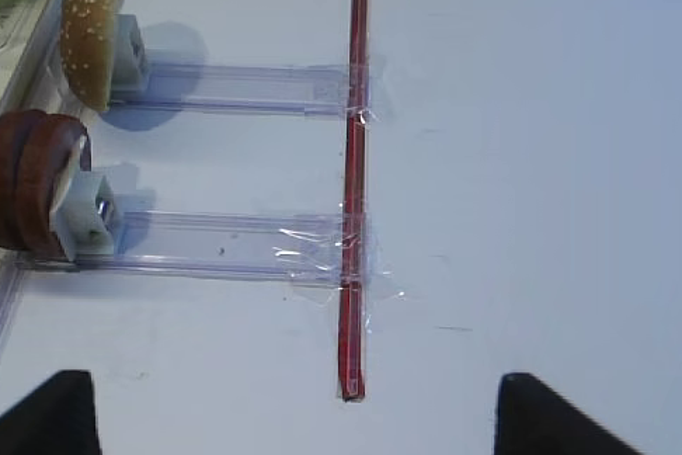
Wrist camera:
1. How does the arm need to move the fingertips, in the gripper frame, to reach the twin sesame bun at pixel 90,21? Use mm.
Left by 97 mm, up by 48 mm and forward by 247 mm.
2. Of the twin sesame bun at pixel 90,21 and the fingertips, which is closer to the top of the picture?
The twin sesame bun at pixel 90,21.
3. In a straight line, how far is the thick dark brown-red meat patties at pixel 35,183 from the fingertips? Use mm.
215 mm.
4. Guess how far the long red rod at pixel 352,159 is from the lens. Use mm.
378 mm.
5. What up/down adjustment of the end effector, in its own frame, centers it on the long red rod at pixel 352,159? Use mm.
Down by 26 mm.
